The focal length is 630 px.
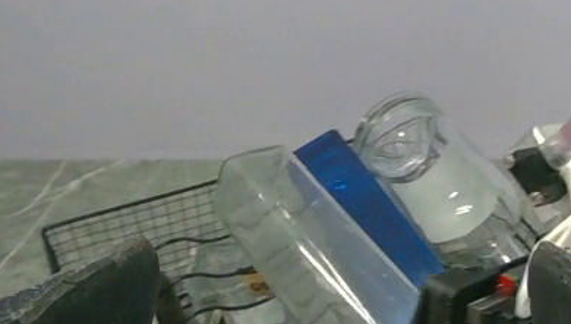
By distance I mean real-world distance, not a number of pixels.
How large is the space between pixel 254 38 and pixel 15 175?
1.077 ft

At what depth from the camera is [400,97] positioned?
58.2 cm

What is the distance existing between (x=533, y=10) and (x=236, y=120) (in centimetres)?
36.7

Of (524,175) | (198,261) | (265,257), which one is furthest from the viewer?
(198,261)

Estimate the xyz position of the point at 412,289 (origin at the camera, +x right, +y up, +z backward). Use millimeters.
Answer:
(73, -73, -355)

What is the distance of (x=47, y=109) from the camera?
30.23 inches

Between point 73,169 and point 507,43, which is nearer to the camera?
point 507,43

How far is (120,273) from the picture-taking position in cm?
12.8

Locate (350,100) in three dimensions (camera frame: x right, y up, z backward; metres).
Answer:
(0.080, 0.073, -0.753)

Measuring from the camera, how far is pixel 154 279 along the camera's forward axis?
0.15m

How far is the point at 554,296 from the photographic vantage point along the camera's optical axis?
4.82 inches

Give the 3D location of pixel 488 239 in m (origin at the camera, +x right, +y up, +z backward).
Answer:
(0.164, -0.063, -0.494)

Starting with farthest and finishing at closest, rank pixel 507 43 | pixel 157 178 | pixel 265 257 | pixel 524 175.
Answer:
1. pixel 157 178
2. pixel 507 43
3. pixel 265 257
4. pixel 524 175

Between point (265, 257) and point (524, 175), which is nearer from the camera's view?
point (524, 175)

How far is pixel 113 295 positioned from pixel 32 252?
0.62 metres

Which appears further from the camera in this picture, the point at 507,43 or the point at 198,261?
the point at 507,43

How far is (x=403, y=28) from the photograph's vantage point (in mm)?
691

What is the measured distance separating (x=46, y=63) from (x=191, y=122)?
167 millimetres

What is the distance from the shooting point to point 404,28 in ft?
2.27

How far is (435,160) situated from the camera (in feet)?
1.84

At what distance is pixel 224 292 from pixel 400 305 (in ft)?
0.82

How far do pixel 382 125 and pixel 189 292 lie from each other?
23.4 cm

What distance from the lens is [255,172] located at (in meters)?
0.42
